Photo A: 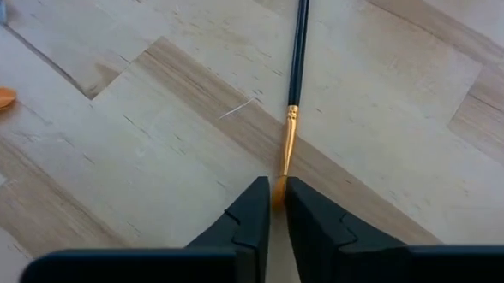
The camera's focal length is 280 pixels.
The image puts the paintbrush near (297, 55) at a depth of 13 centimeters.
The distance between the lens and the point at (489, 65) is 13 centimeters.
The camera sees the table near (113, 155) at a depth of 11 centimeters.
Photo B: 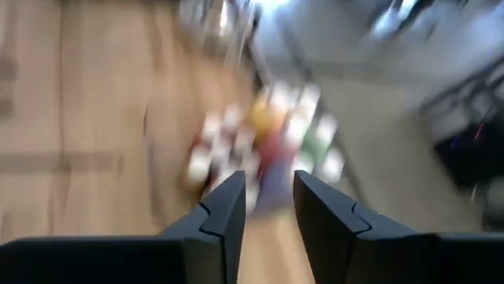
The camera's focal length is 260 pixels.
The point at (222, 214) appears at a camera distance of 7 centimeters.
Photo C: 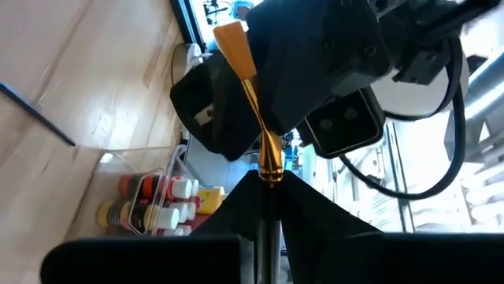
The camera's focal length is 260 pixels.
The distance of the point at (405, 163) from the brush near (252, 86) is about 336 centimeters.
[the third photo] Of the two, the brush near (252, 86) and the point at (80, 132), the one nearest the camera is the brush near (252, 86).
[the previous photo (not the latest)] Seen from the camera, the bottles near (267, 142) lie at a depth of 34 centimeters.
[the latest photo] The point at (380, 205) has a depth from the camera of 345 centimeters.
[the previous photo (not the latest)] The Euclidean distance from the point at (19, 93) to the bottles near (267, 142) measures 36 centimeters.
